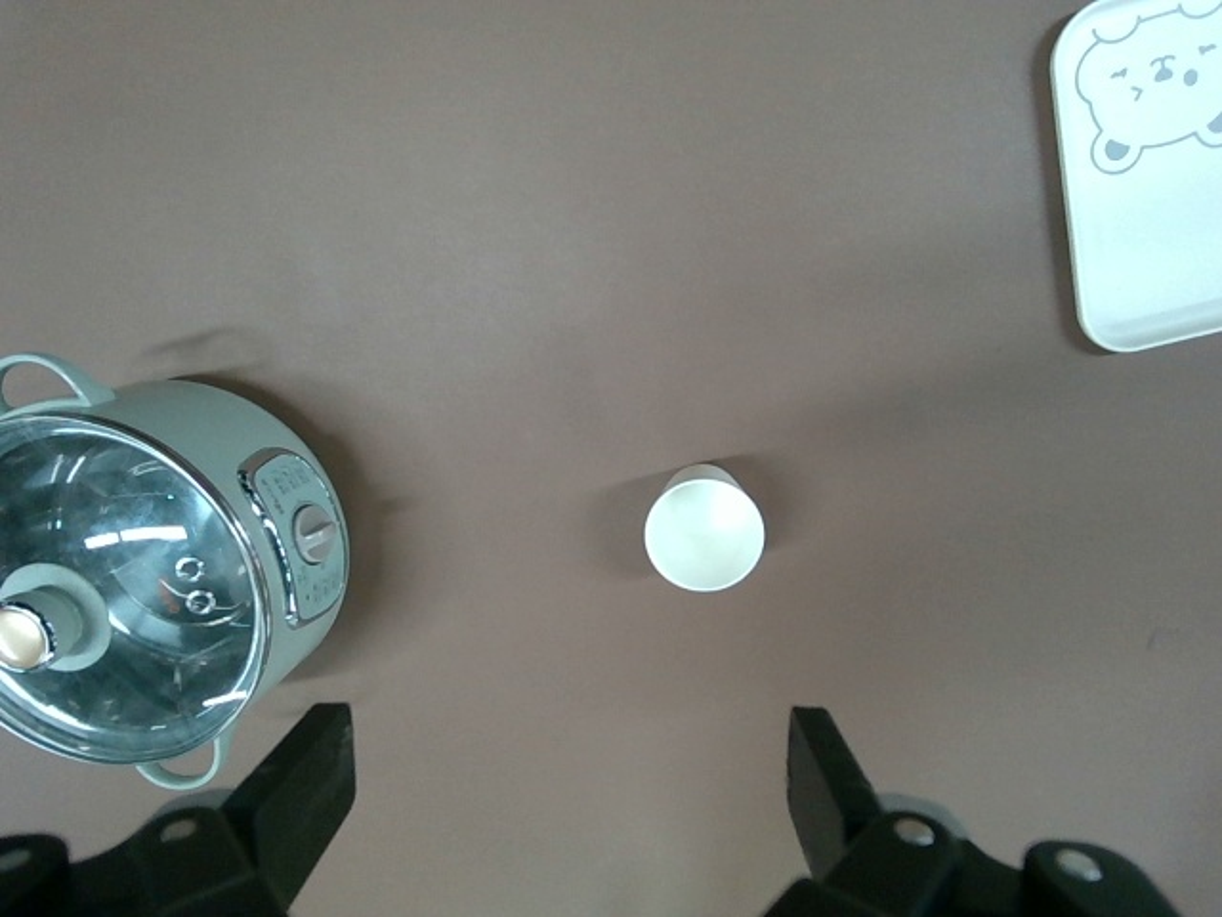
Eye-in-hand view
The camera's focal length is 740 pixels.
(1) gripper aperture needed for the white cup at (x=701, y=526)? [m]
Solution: Close to 0.076 metres.
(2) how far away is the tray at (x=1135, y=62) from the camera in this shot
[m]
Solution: The depth is 0.465 metres.
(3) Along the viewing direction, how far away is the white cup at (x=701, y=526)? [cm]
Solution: About 48.3 centimetres from the camera.
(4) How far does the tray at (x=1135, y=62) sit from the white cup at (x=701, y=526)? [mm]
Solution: About 402 millimetres, straight-line.
